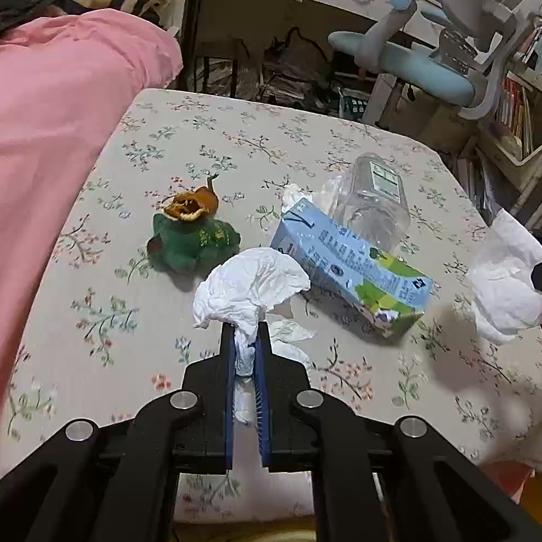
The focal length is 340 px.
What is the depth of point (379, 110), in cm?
123.9
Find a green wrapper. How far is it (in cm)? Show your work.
Position in the image: (194, 243)
Endpoints: (148, 241), (237, 247)
Apparent span = √((237 − 148)² + (247 − 241)²) = 89 px
Actual span ≈ 6.5 cm
Distance = focal length × actual span / apparent span = 340 × 6.5 / 89 = 24.8 cm
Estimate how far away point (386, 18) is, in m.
0.565
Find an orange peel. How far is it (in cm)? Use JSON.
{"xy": [190, 205], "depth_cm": 24.0}
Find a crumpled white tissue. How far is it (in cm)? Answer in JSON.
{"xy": [249, 284], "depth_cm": 14.3}
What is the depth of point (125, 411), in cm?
16.3
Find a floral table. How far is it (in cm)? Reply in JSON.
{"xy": [186, 134], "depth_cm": 37.9}
